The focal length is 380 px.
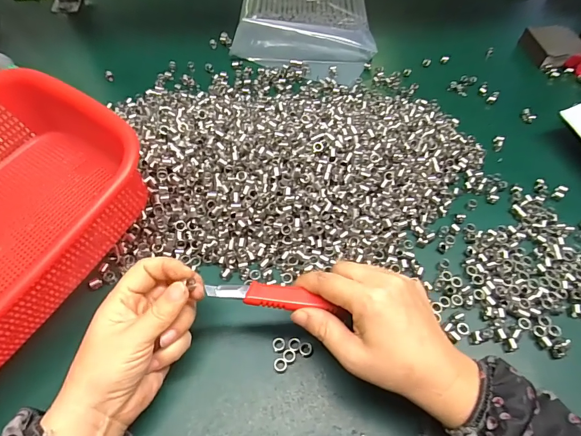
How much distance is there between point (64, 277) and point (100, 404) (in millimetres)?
113

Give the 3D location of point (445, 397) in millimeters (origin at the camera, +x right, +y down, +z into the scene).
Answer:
(97, 112, 229)

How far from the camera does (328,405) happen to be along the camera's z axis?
0.978 feet

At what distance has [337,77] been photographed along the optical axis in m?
0.534

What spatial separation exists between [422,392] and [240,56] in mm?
502

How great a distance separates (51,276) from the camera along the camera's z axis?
0.297 metres

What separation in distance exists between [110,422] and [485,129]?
19.74 inches

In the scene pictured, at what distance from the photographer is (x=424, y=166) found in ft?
1.366

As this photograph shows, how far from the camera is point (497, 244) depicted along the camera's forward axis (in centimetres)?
36.5

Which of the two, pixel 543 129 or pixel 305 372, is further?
pixel 543 129

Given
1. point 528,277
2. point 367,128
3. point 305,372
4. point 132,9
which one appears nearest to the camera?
point 305,372

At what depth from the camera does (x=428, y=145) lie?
1.383 feet

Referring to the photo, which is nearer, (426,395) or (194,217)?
(426,395)

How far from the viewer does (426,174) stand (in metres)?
0.416

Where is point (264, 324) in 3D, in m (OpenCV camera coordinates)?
(-0.022, 0.095, 0.337)

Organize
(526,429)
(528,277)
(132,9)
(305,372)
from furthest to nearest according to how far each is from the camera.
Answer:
1. (132,9)
2. (528,277)
3. (305,372)
4. (526,429)

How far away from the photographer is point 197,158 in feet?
1.270

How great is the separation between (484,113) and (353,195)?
0.267 metres

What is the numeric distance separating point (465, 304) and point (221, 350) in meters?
0.222

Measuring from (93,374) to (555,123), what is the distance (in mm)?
551

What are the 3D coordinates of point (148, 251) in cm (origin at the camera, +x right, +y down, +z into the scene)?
(-13.5, 3.2, 36.8)

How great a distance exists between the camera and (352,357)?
24.2 centimetres

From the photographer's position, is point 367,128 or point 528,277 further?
point 367,128
